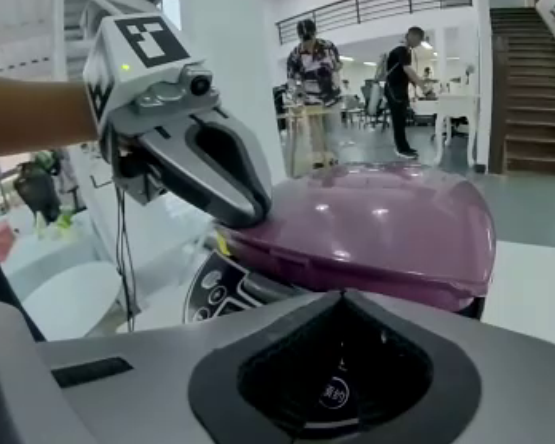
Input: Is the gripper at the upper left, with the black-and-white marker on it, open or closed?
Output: It looks closed.
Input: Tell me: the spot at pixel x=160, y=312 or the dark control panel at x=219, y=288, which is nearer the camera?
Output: The dark control panel at x=219, y=288
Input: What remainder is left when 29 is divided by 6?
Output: The remainder is 5.
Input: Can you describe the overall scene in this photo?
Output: A hand-held gripper with a black-and-white marker reaches in from the left, next to a glossy purple rounded object. Behind it is a bright indoor room where two people stand near tables, with stairs off to the right.
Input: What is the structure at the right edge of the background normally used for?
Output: It is used for walking up or down between floors.
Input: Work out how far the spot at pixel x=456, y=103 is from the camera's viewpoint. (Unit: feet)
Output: 5.7 ft
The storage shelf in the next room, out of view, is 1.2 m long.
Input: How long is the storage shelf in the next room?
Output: 1.2 m
